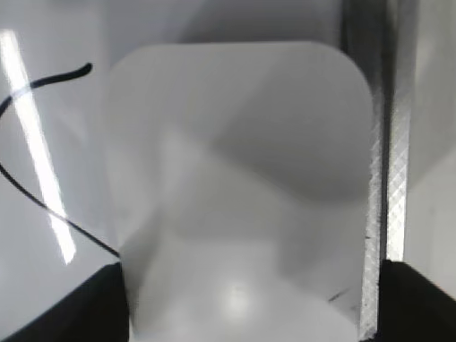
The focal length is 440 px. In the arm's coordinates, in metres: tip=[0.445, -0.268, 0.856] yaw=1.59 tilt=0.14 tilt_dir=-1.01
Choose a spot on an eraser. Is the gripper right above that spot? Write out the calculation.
Eraser: pixel (236, 207)
Spot straight below the gripper: (251, 290)
Gap right in the image ≈ -0.002 m
Gap up in the image ≈ 0.032 m
Image right, in the arm's axes = (cos(yaw), sin(yaw)) = (cos(1.59), sin(1.59)) = (-0.019, 1.000)
Image up, in the arm's axes = (-sin(yaw), cos(yaw)) = (-1.000, -0.019)
Move = gap right × image right + gap up × image up = -0.002 × (-0.019, 1.000) + 0.032 × (-1.000, -0.019) = (-0.032, -0.003) m
New position = tip + move = (0.445, -0.268) + (-0.032, -0.003) = (0.413, -0.271) m
Distance to move = √((-0.032)² + (-0.003)²) = 0.032 m
Lined up (within 0.02 m)? 0.032 ≥ 0.02, so no
